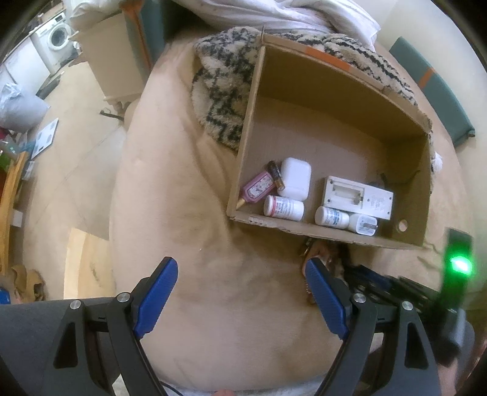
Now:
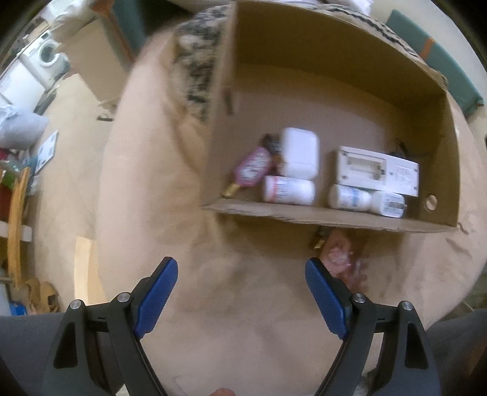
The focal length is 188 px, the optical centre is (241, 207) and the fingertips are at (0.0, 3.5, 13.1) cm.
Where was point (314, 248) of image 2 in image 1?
[301, 255]
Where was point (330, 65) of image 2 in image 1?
[330, 105]
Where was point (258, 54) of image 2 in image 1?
[272, 90]
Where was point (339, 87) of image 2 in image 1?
[335, 123]
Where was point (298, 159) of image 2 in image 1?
[294, 184]
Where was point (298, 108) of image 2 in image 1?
[298, 140]
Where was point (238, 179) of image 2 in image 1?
[245, 195]
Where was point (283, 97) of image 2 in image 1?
[288, 130]
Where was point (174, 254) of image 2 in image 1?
[186, 253]
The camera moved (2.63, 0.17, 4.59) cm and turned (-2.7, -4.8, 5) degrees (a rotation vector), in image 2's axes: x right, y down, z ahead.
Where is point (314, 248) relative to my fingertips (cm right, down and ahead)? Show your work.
Match in image 1: (301, 255)
Lens distortion: small
Corrected for the turn = (301, 255) rotated by (2.7, 4.8, -5) degrees = (322, 241)
Disparity in x = 322 - 314 = 8 px, too small to triangulate
Depth ≈ 18.4 cm
Right of the camera ≈ 7.7 cm
Down from the camera ≈ 4.4 cm
Offset = (right, down, depth) - fingertips = (7.7, 4.4, 18.4) - (0.0, 3.5, 13.1) = (7.7, 0.9, 5.3) cm
Is that point where the fingertips would close? no
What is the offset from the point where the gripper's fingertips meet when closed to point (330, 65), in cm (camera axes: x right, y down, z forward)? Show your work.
Match in image 1: (330, 105)
Lens distortion: too large to triangulate
Depth ≈ 16.3 cm
Right of the camera ≈ 11.0 cm
Down from the camera ≈ -17.4 cm
Offset = (right, down, depth) - fingertips = (11.0, -17.4, 16.3) - (0.0, 3.5, 13.1) = (11.0, -20.9, 3.2) cm
Is that point where the fingertips would close? no
